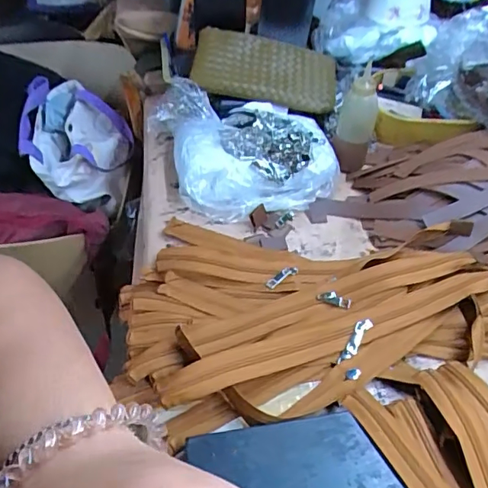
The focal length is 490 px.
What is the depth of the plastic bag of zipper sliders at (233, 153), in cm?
64.2
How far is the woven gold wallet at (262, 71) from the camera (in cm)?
70.5
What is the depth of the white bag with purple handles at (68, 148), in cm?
84.8
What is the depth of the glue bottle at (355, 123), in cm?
64.8
